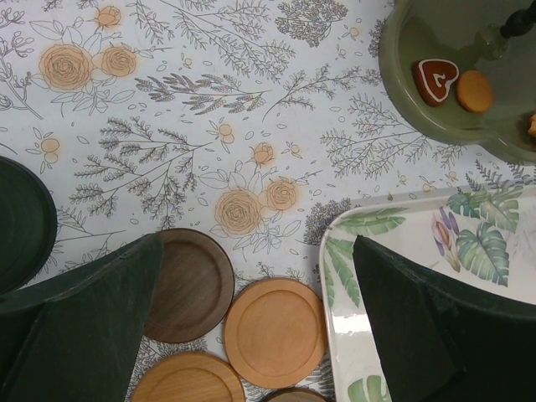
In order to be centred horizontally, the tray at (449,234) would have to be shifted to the left.
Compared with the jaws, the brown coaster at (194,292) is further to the left in the image.
